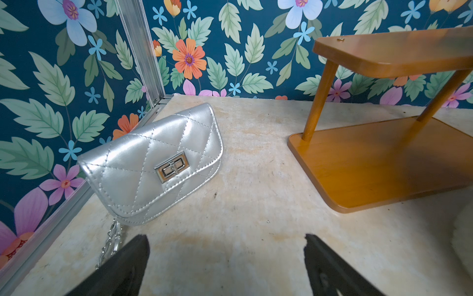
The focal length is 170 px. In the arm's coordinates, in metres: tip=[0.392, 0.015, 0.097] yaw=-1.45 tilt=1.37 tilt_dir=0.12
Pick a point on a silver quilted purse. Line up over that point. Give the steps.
Silver quilted purse: at (145, 171)
Where the gripper would land: (230, 287)
Gap right in the picture ≈ -0.083 m
Gap up in the picture ≈ 0.072 m
Picture right, in the arm's axes = (cos(yaw), sin(yaw)) = (cos(-1.45), sin(-1.45)) = (0.121, -0.993)
Picture up, in the arm's axes = (-sin(yaw), cos(yaw)) = (0.993, 0.121)
Move = gap right × picture right + gap up × picture up = -0.083 × (0.121, -0.993) + 0.072 × (0.993, 0.121) = (0.061, 0.091) m
Goal = tip + move = (0.392, 0.015) + (0.061, 0.091) = (0.453, 0.106) m
Distance to move = √(0.061² + 0.091²) = 0.110 m
Already lined up (within 0.02 m)? 0.110 ≥ 0.02, so no
